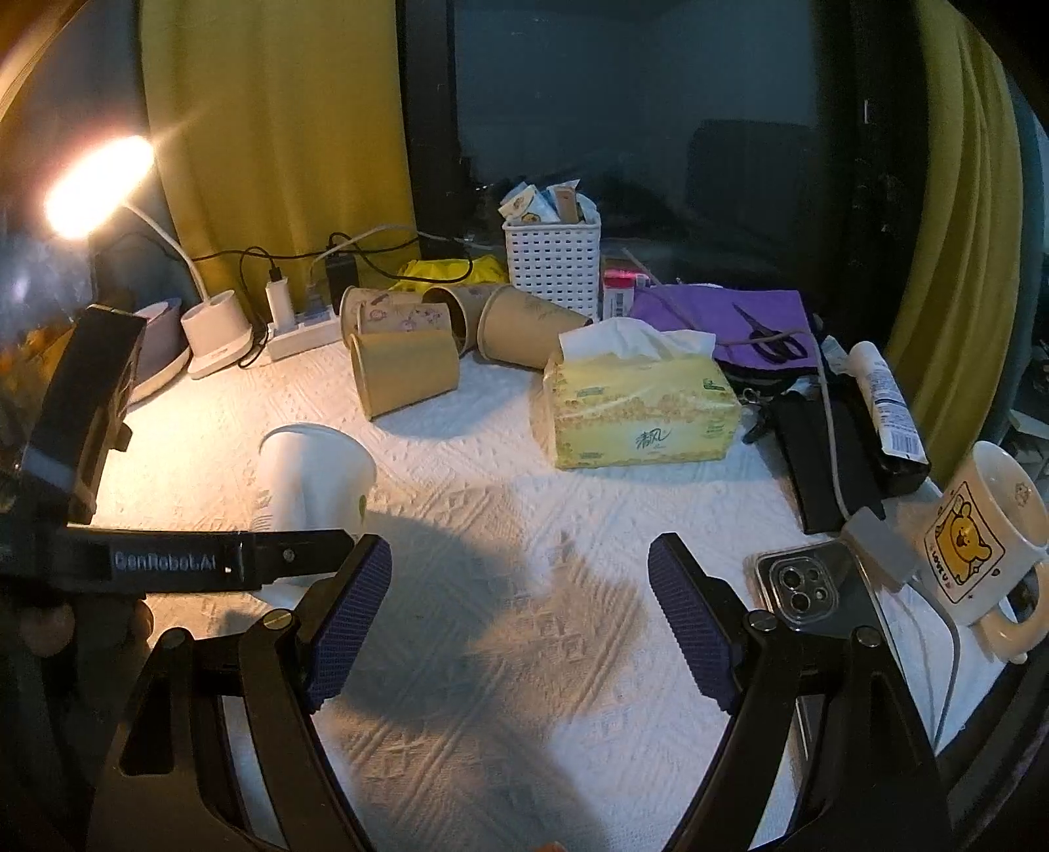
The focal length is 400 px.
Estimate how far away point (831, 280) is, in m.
0.645
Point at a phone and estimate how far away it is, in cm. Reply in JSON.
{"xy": [811, 590], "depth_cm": 15.6}
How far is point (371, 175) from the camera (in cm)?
37.6
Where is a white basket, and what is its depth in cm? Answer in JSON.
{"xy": [554, 266], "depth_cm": 39.3}
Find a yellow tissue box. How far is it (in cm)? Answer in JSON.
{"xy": [640, 409], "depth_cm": 23.2}
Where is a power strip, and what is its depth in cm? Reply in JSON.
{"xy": [300, 335], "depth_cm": 41.7}
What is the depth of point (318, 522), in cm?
16.4
